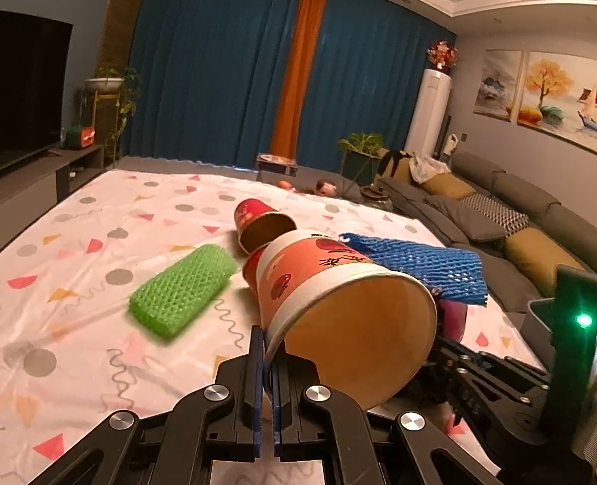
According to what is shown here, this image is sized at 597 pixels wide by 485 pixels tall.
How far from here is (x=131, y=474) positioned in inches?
1.90

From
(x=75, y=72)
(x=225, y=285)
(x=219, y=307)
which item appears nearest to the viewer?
(x=219, y=307)

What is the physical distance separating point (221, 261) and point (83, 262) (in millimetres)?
174

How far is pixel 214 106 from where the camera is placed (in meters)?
2.91

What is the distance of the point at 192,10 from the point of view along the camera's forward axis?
2384 millimetres

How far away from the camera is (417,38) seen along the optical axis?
281.9cm

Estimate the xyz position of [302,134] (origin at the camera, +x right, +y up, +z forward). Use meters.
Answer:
(0.065, 1.179, 3.192)

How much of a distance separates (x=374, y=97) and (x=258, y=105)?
51.35 inches

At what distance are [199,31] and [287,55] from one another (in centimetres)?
97.7

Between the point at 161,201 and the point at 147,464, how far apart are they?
50.9cm

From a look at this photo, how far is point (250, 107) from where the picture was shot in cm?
297.6

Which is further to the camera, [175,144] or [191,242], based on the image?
[175,144]

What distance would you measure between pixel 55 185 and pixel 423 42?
3.88 meters

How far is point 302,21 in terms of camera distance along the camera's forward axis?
8.633 ft

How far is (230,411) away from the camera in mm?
72

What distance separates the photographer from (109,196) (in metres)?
0.47

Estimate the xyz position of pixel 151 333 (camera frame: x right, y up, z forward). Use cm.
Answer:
(-13.1, -8.1, 24.1)

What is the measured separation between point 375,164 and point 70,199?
133.8cm

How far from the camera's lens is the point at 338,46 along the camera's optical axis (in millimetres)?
2811

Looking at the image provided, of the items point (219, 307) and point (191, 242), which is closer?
point (219, 307)

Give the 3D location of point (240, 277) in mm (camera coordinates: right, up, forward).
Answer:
(-69, -41, 355)

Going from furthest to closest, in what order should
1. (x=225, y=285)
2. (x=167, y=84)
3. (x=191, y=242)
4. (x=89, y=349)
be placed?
(x=167, y=84) > (x=191, y=242) > (x=225, y=285) > (x=89, y=349)

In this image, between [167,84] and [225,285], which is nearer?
[225,285]
